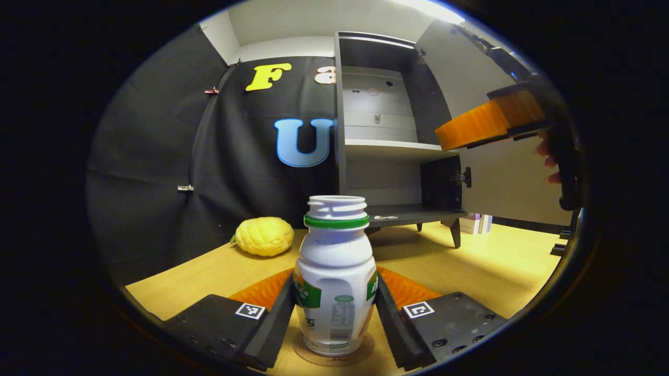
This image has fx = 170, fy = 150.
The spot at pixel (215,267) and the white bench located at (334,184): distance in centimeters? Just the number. Not found
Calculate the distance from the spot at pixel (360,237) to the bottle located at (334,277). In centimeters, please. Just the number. 3.2
